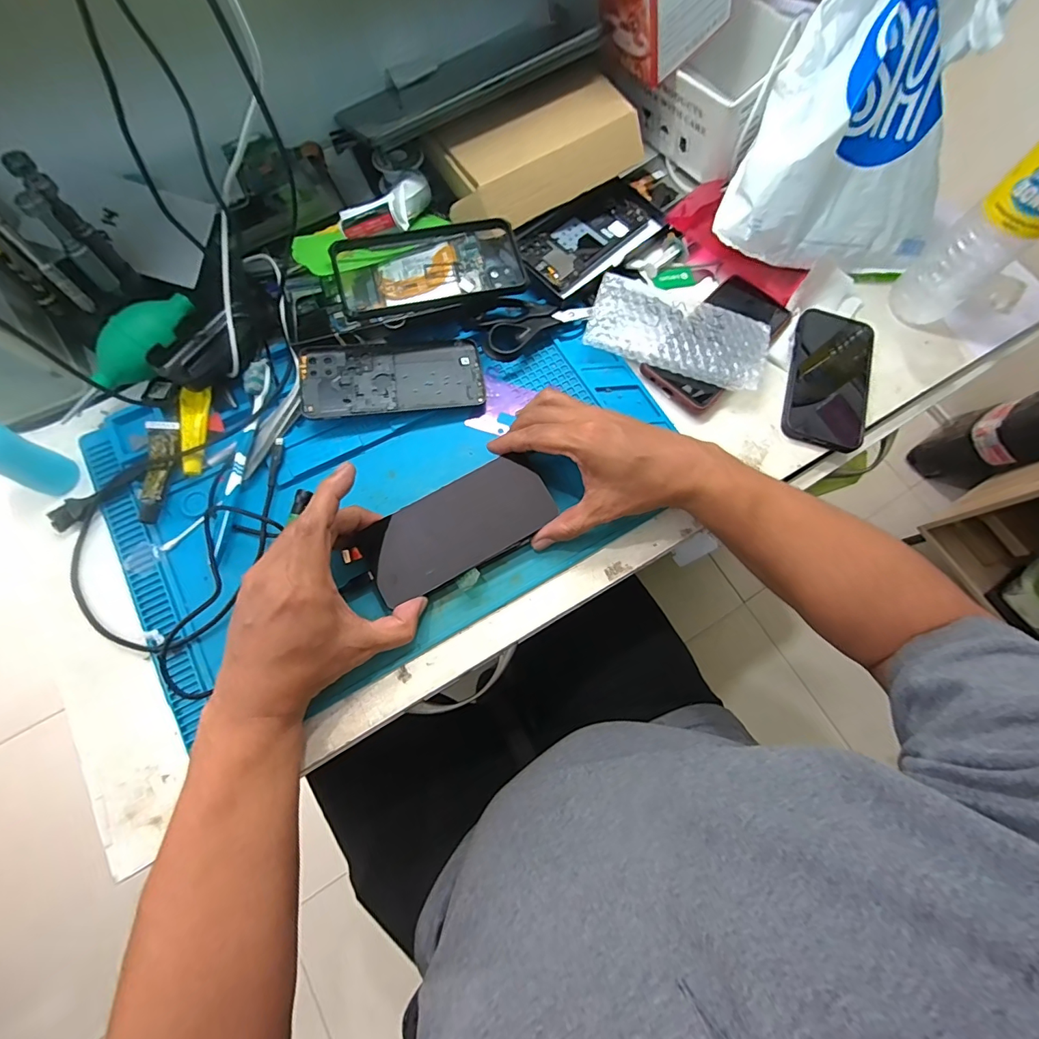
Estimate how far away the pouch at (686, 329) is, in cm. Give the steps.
Edges: (590, 308), (765, 365)
Physical size ≈ 18.0 cm
Apparent size = √((765 - 590)² + (365 - 308)²) = 184 px
Focal length ≈ 450 px
Distance from the camera = focal length × physical size / apparent size = 450 × 18.0 / 184 = 44.0 cm
